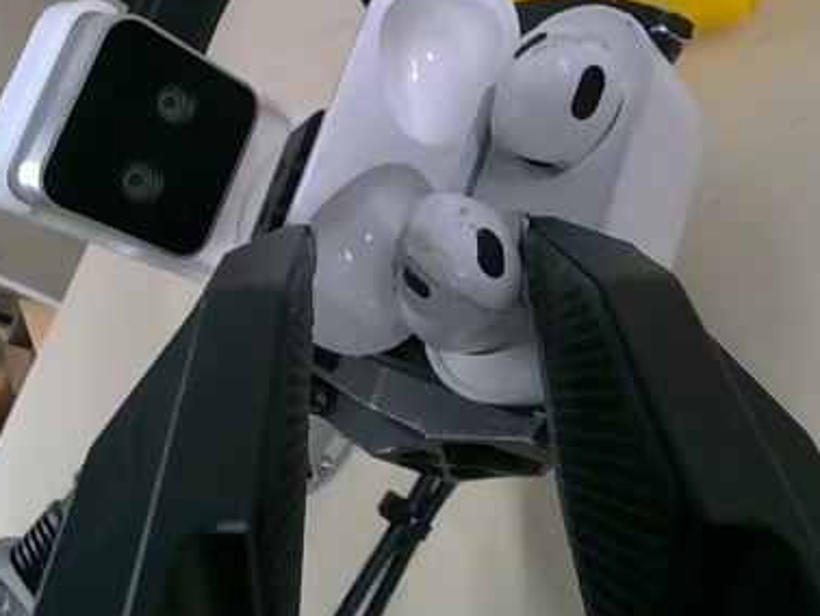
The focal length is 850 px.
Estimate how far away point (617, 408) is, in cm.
6.8
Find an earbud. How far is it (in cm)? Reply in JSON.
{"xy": [556, 105], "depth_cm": 10.9}
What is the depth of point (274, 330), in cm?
7.2
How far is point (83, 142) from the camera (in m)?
0.163
